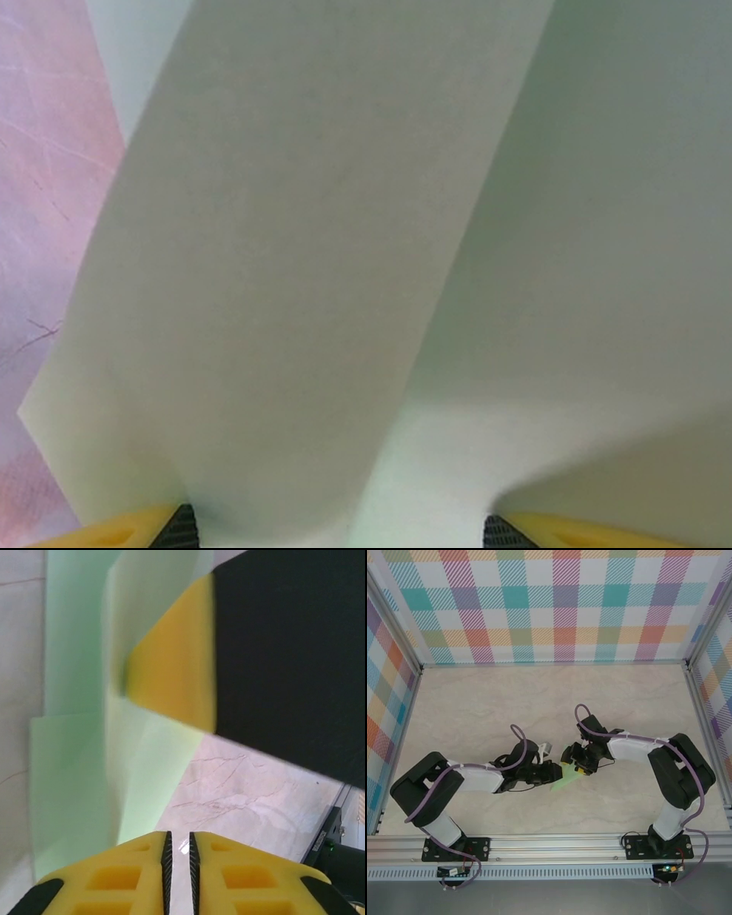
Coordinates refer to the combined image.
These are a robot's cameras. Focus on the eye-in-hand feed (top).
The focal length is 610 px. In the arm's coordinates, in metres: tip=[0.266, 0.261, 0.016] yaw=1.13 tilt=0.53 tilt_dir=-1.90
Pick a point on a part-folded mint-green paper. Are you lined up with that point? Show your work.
Part-folded mint-green paper: pixel (315, 244)
Spot straight below the gripper: (366, 507)
Offset right in the picture ≈ -0.003 m
Offset up in the picture ≈ 0.048 m
Picture right, in the arm's axes = (cos(yaw), sin(yaw)) = (cos(1.13), sin(1.13)) = (0.427, 0.904)
Picture up, in the arm's axes = (-sin(yaw), cos(yaw)) = (-0.904, 0.427)
Move = offset right × picture right + offset up × picture up = -0.003 × (0.427, 0.904) + 0.048 × (-0.904, 0.427) = (-0.045, 0.018) m
New position = tip + move = (0.266, 0.261) + (-0.045, 0.018) = (0.221, 0.279) m
Distance to move = √((-0.045)² + 0.018²) = 0.048 m
Lined up (within 0.02 m)? 0.048 ≥ 0.02, so no
